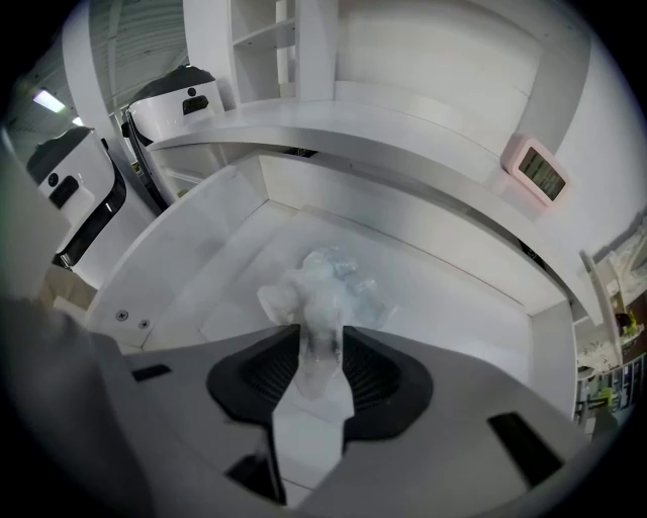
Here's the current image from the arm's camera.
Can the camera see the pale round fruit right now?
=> No.
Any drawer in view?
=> Yes.
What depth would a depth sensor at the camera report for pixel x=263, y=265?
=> Approximately 6.3 inches.
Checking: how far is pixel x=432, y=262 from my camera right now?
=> Approximately 6.4 inches.
